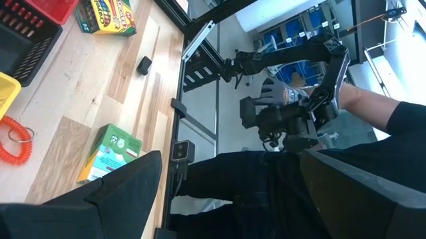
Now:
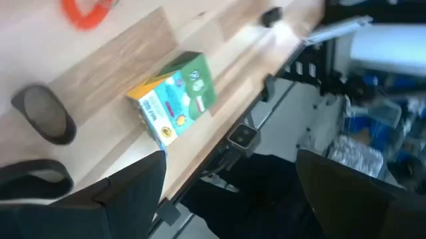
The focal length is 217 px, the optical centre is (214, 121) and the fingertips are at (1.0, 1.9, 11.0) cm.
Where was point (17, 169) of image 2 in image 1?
out of view
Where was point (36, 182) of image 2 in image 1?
out of view
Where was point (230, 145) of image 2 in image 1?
[178, 162]
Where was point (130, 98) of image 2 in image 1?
[81, 181]
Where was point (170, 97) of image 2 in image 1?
[107, 162]
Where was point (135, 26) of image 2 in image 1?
[54, 138]
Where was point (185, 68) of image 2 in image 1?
[104, 139]
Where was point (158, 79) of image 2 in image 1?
[92, 158]
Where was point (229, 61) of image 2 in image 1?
[136, 111]
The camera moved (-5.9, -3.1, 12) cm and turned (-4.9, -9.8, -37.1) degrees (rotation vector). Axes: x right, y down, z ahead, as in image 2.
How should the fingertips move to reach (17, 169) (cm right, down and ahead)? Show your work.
Match in image 1: out of view, so can't triangulate
Estimated depth ~ 16.6 cm
Right of the camera ~ -15.3 cm
Down from the camera ~ 3.7 cm
Offset = (right, down, depth) - fingertips = (-15.3, 3.7, 16.6) - (1.0, 1.9, 11.0) = (-16.3, 1.8, 5.6) cm
Between the fingers? no
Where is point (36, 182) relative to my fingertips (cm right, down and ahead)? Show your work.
Match in image 1: out of view, so can't triangulate
Estimated depth ~ 17.7 cm
Right of the camera ~ -14.8 cm
Down from the camera ~ 5.1 cm
Offset = (right, down, depth) - fingertips = (-14.8, 5.1, 17.7) - (1.0, 1.9, 11.0) = (-15.8, 3.2, 6.7) cm
Between the fingers? no
